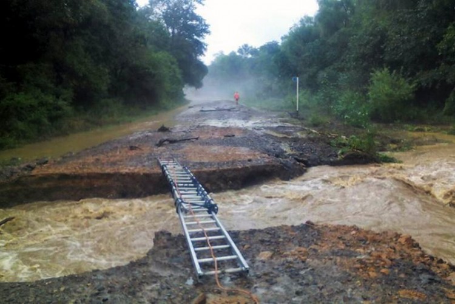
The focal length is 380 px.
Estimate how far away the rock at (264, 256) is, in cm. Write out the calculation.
Endpoints: (257, 255), (272, 255)
Real span ~ 15.6 cm
Span in the image = 272 - 257 = 15 px
Distance = focal length * real span / span in the image = 380 * 15.6 / 15 = 395.2 cm
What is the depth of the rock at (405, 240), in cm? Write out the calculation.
Endpoints: (397, 240), (412, 240)
Real span ~ 17.5 cm
Span in the image = 412 - 397 = 15 px
Distance = focal length * real span / span in the image = 380 * 17.5 / 15 = 443.3 cm
